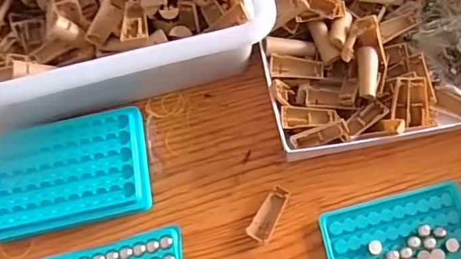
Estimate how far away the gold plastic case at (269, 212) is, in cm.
44.0
